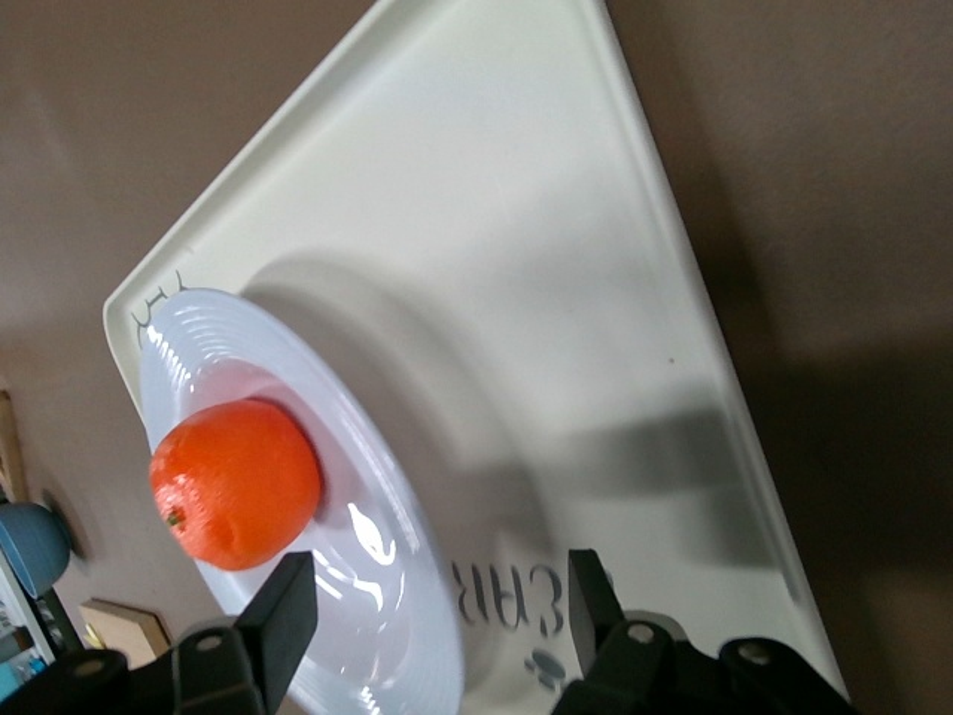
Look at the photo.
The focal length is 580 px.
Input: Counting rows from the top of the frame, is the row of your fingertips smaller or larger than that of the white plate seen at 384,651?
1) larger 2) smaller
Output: 2) smaller
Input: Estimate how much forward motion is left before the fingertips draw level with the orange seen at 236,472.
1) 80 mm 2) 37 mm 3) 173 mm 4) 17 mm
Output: 1) 80 mm
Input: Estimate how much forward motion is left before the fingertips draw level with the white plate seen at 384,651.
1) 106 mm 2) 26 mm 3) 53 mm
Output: 1) 106 mm
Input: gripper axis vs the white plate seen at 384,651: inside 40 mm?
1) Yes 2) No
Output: 2) No
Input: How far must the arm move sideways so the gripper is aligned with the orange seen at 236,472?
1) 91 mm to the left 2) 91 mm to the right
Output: 1) 91 mm to the left
